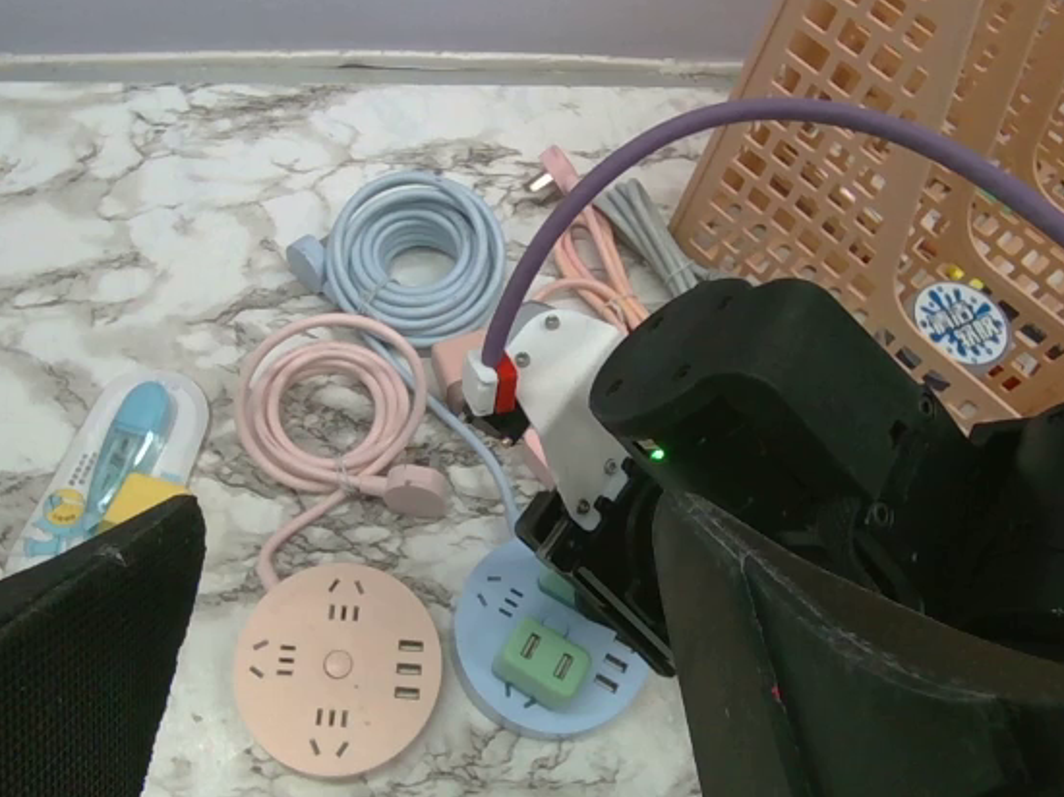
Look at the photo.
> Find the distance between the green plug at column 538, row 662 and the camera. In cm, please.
39.8cm, roughly.
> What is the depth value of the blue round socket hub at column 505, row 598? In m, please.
The camera is 0.457m from the blue round socket hub at column 505, row 598.
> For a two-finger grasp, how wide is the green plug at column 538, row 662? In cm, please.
Just about 4.0cm.
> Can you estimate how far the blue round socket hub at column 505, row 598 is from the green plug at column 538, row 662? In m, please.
Around 0.063m, point to point.
